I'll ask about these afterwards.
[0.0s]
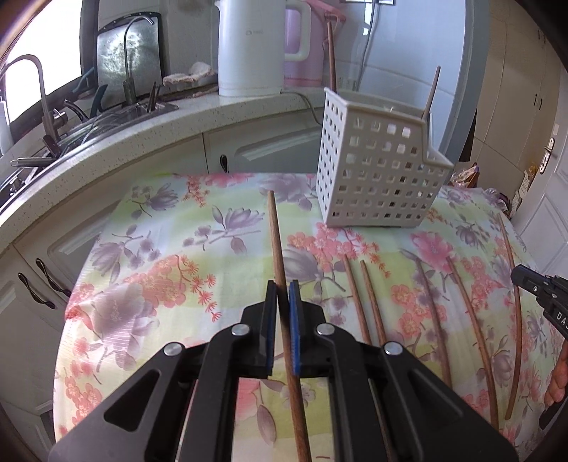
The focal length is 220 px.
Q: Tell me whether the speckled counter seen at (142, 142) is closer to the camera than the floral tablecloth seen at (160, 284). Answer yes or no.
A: No
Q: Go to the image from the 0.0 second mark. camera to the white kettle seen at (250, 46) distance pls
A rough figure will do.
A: 31 cm
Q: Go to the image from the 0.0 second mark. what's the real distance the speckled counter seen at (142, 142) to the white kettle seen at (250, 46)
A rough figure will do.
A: 27 cm
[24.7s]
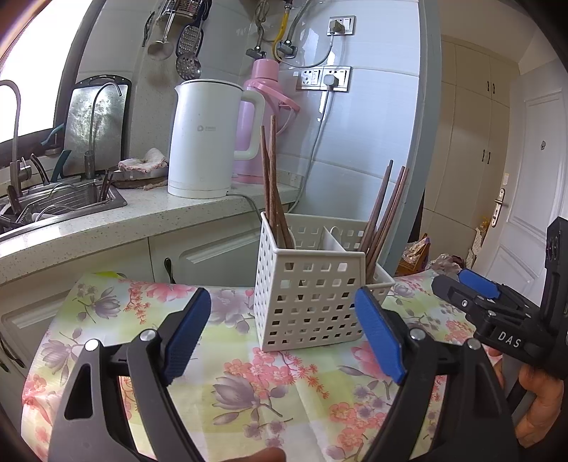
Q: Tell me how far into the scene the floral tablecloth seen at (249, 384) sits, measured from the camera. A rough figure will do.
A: 19 cm
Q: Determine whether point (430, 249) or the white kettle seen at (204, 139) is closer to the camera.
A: The white kettle seen at (204, 139)
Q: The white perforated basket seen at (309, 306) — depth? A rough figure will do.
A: 21 cm
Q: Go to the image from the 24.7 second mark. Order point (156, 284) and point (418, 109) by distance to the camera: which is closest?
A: Point (156, 284)
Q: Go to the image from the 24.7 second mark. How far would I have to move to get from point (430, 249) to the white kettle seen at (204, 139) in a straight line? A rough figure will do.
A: 236 cm
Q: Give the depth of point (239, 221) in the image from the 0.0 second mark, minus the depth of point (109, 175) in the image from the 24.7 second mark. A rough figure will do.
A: -9 cm
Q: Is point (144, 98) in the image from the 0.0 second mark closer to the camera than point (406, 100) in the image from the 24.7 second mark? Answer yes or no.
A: No
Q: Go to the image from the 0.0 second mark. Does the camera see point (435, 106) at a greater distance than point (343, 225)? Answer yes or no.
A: Yes
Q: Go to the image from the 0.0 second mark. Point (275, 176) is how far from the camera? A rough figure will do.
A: 33 cm
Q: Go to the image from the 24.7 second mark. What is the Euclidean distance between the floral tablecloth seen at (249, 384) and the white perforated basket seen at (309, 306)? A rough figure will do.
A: 11 cm
